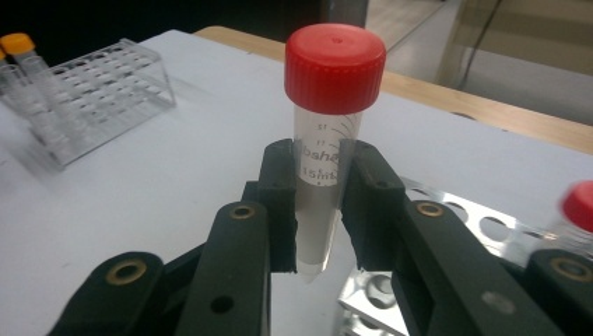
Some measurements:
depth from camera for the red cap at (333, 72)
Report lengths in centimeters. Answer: Measured from the camera, the red cap at (333, 72) is 6.1 centimeters away.
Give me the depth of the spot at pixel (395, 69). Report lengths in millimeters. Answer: The camera is separated from the spot at pixel (395, 69) by 1896 millimeters.
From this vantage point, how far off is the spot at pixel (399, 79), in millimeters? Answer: In this image, the depth of the spot at pixel (399, 79) is roughly 494 millimeters.
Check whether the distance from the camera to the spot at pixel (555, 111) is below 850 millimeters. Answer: No.
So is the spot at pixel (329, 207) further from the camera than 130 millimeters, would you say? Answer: No.
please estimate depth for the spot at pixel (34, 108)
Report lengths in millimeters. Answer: From the lens, the spot at pixel (34, 108) is about 287 millimeters away.
